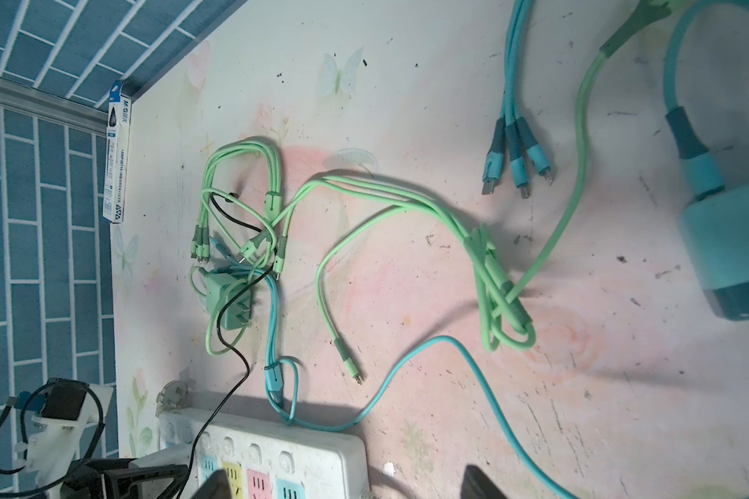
In a copy of this image mirrored top-to-bottom, is the blue USB block seen at (720, 222) to the right or left of the power strip?
Right.

Which is nearer the right edge of the frame, the power strip or the blue USB block seen at (720, 222)?
The blue USB block.

If the blue USB block seen at (720, 222) and the power strip swapped places, would the blue USB block seen at (720, 222) look smaller to the camera afterward?
Yes.

